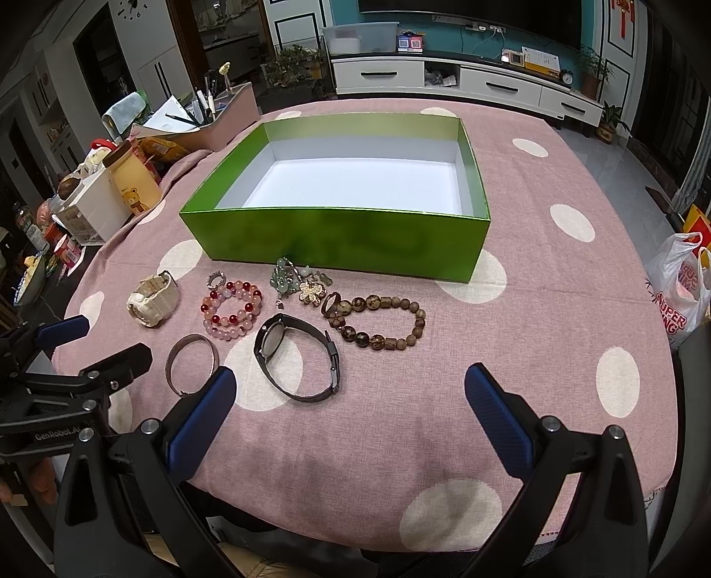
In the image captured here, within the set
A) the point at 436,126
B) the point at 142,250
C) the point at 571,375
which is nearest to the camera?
the point at 571,375

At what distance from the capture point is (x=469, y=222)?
6.81 inches

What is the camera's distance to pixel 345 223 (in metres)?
0.20

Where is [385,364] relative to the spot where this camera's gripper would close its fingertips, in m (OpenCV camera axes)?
(0.024, 0.020, 0.070)

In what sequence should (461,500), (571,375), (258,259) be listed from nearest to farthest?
(461,500)
(571,375)
(258,259)

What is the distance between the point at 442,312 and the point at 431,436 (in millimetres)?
100

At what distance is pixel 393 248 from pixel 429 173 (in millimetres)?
174

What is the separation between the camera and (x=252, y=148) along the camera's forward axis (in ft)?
1.05

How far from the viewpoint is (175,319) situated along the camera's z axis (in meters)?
0.24

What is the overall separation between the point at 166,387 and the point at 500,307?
311 mm

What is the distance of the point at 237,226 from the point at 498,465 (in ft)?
0.94

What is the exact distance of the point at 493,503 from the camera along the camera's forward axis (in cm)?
12.7

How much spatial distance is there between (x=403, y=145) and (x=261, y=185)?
204mm

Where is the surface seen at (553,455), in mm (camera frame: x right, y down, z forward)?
(55, 45, 49)

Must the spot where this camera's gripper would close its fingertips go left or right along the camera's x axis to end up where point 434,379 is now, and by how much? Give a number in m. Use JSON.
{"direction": "right", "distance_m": 0.060}

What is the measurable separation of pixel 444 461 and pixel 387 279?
15.8cm

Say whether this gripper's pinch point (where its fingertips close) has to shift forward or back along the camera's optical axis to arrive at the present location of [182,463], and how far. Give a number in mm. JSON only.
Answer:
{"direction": "back", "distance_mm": 71}

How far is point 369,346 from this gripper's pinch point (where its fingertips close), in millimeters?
81

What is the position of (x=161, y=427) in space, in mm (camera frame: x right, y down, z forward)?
(-58, 42, 61)

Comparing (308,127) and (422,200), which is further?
(308,127)

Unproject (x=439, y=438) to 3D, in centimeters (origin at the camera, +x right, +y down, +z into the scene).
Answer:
(6.1, 10.4, 16.2)

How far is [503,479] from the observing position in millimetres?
136

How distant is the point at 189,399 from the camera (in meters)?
0.08

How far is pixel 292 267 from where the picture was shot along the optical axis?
248 millimetres

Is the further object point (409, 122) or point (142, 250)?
point (142, 250)

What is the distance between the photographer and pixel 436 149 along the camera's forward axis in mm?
319

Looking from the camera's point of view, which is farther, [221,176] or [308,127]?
[308,127]
